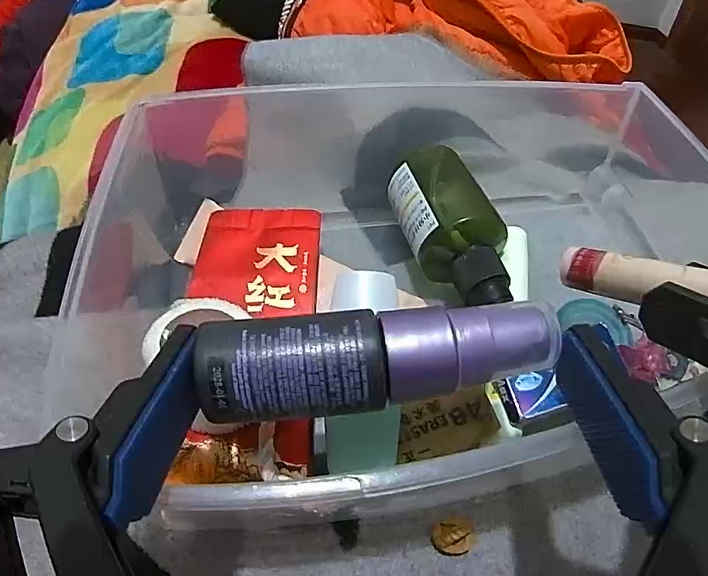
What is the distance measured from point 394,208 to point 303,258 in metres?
0.050

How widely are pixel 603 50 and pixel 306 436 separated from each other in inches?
20.61

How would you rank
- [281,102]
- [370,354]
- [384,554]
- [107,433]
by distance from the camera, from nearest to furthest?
[107,433], [370,354], [384,554], [281,102]

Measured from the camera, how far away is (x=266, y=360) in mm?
102

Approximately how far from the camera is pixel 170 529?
0.471 feet

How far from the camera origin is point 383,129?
20.2 centimetres

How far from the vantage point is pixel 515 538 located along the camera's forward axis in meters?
0.147

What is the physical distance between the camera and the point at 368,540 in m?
0.147

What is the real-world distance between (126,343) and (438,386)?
0.344 feet

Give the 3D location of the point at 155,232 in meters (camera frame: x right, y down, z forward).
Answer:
(-0.085, -0.021, 0.191)

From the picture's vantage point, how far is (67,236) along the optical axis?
219 mm

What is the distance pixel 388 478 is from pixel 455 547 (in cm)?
7.3

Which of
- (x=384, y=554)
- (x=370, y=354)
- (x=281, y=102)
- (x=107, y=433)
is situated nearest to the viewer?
(x=107, y=433)

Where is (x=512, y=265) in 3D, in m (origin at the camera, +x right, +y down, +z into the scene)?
(0.069, -0.009, 0.199)

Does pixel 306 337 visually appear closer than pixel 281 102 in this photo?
Yes

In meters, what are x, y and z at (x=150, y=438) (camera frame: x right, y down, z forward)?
(-0.038, 0.030, 0.081)

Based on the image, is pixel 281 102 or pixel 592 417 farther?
pixel 281 102

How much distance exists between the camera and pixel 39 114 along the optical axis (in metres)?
0.424

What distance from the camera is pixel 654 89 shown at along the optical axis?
158.2 cm

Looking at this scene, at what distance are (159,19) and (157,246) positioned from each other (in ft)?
1.477

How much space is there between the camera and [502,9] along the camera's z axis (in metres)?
0.358

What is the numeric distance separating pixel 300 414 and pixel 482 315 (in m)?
0.048

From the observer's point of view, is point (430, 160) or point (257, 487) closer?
point (257, 487)
